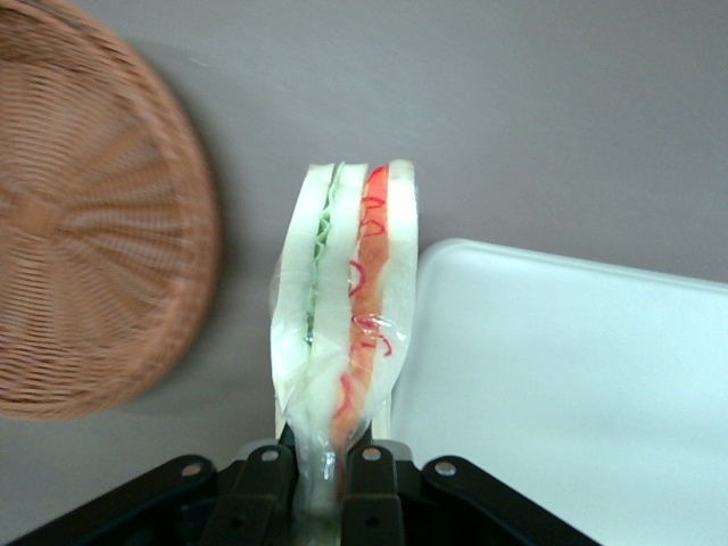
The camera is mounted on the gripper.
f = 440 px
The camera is 34.1 cm above the tabletop.
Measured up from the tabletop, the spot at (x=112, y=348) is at 2.3 cm.
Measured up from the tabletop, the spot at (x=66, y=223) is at 1.5 cm.
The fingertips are 19.4 cm off the tabletop.
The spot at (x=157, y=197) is 1.9 cm above the tabletop.
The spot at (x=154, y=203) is 1.9 cm above the tabletop.
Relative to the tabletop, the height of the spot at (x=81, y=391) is 4.5 cm.
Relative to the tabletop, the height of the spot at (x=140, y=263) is 1.7 cm.
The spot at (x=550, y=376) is 0.0 cm above the tabletop.
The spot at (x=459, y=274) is 0.0 cm above the tabletop.
